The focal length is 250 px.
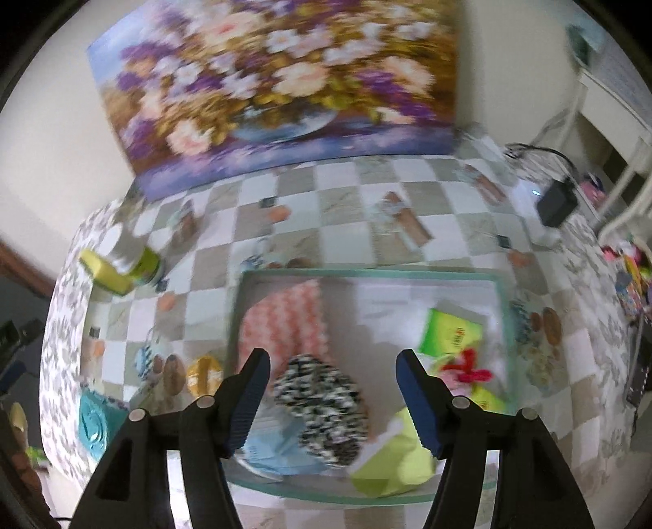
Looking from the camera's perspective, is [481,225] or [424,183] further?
[424,183]

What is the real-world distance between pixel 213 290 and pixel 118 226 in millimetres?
171

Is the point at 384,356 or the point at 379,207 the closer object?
the point at 384,356

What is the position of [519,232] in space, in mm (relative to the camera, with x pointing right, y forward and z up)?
(287, 294, 82)

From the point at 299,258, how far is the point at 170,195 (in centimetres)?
33.4

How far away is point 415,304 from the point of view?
10.46 inches

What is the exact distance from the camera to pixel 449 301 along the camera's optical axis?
0.263 metres

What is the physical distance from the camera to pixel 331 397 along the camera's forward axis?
17.9 cm

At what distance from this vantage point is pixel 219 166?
1.228 feet

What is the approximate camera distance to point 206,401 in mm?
72

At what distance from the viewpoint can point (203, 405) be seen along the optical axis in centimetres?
6.9

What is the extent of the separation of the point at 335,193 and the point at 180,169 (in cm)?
29.4

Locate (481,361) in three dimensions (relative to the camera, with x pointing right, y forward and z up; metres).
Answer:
(0.166, 0.230, -0.083)

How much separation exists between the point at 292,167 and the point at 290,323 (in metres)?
0.286

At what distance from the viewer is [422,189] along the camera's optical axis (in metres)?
0.334

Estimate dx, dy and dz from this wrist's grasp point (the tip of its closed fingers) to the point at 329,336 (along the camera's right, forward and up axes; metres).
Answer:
(-0.002, 0.132, -0.017)

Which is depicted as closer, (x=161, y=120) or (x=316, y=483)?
(x=316, y=483)

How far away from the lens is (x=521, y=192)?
0.998ft

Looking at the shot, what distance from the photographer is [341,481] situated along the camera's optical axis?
7.78 inches

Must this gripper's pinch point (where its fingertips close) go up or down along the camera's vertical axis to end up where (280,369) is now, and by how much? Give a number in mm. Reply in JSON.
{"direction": "down", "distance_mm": 33}

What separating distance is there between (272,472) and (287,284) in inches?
8.14

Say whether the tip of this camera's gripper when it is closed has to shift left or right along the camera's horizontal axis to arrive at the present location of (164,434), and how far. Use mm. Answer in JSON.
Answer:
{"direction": "left", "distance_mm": 53}

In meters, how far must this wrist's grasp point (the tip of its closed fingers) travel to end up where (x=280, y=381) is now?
0.085

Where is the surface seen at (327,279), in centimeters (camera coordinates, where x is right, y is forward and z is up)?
(-0.3, 27.7, 0.8)

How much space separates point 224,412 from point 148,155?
1.594 feet
